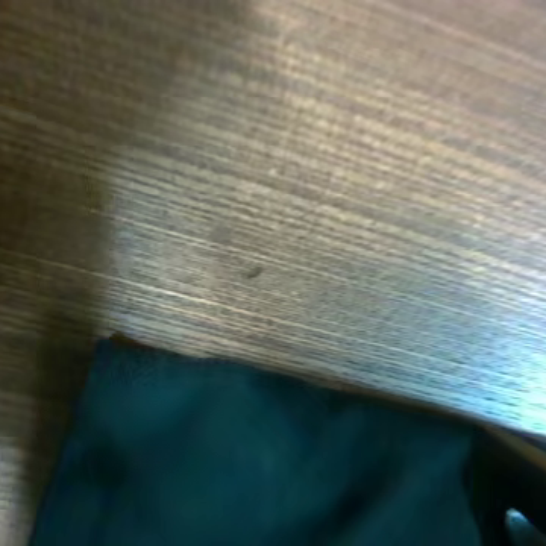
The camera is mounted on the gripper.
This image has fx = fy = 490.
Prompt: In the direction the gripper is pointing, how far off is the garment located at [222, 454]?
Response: About 1in along the axis.

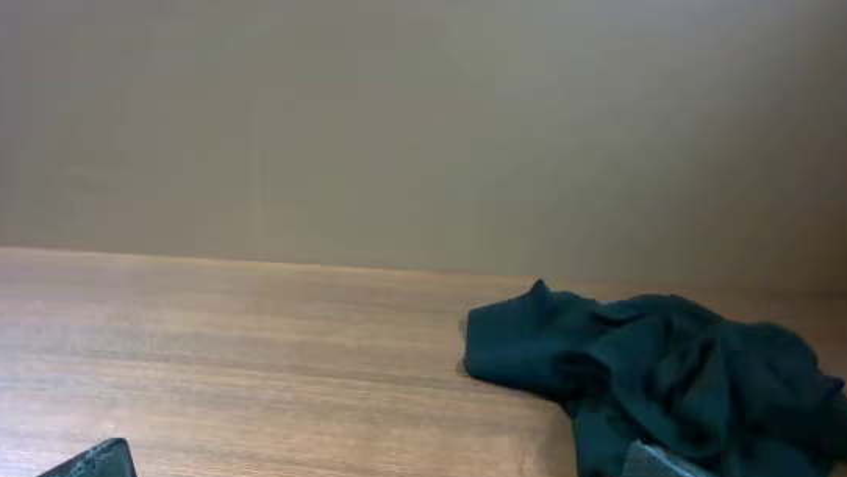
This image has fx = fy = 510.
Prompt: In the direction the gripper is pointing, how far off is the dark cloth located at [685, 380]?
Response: About 9in along the axis.

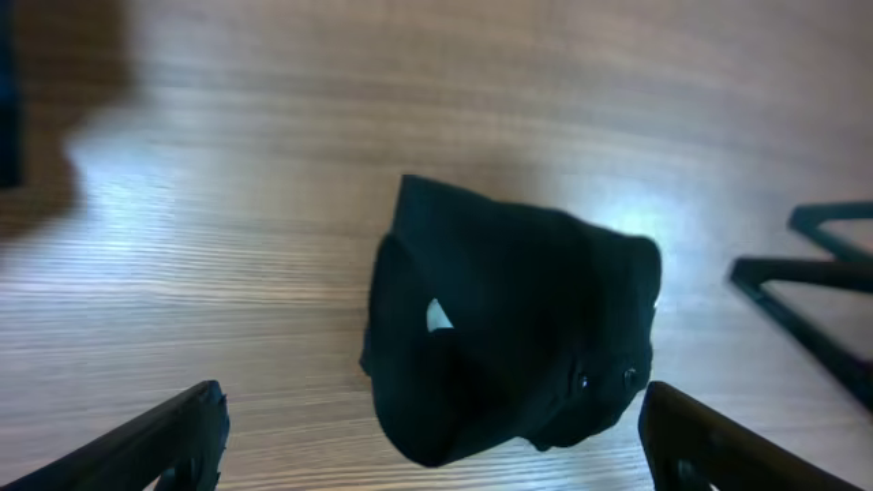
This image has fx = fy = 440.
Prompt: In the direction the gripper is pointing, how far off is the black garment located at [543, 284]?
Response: About 7in along the axis.

